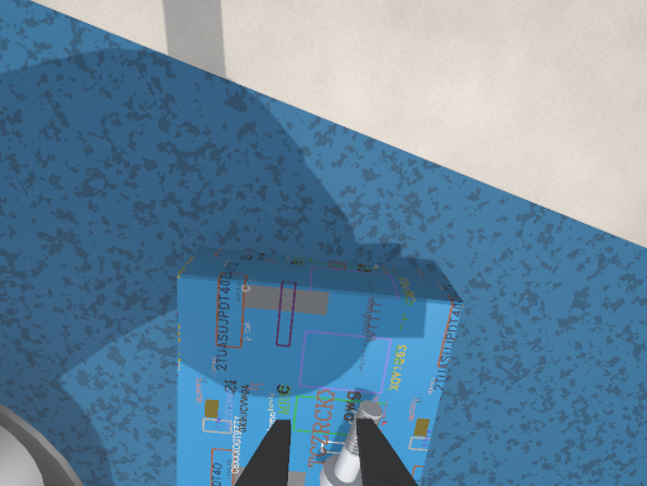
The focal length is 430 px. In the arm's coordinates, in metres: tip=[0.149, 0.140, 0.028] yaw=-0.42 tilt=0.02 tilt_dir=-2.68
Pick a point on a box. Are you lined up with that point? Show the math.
Box: pixel (305, 358)
Where the gripper would land: (323, 351)
Offset right in the picture: about -0.005 m
Offset up in the picture: about -0.002 m
Picture right, in the arm's axes = (cos(yaw), sin(yaw)) = (cos(-0.42), sin(-0.42)) = (0.913, -0.408)
Picture up, in the arm's axes = (-sin(yaw), cos(yaw)) = (0.408, 0.913)
Move = offset right * picture right + offset up * picture up = -0.005 * (0.913, -0.408) + (-0.002) * (0.408, 0.913) = (-0.005, 0.000) m
New position = tip + move = (0.149, 0.140) + (-0.005, 0.000) = (0.144, 0.140) m
Length of the move = sqrt((-0.005)^2 + 0.000^2) = 0.005 m
Lined up (within 0.02 m)? 0.005 < 0.02, so yes
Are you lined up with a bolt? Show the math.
Bolt: pixel (349, 456)
Where the gripper would land: (323, 351)
Offset right in the picture: about 0.009 m
Offset up in the picture: about -0.032 m
Picture right, in the arm's axes = (cos(yaw), sin(yaw)) = (cos(-0.42), sin(-0.42)) = (0.913, -0.408)
Picture up, in the arm's axes = (-sin(yaw), cos(yaw)) = (0.408, 0.913)
Move = offset right * picture right + offset up * picture up = 0.009 * (0.913, -0.408) + (-0.032) * (0.408, 0.913) = (-0.005, -0.033) m
New position = tip + move = (0.149, 0.140) + (-0.005, -0.033) = (0.144, 0.107) m
Length of the move = sqrt((-0.005)^2 + (-0.033)^2) = 0.033 m
Lined up (within 0.02 m)? 0.033 >= 0.02, so no
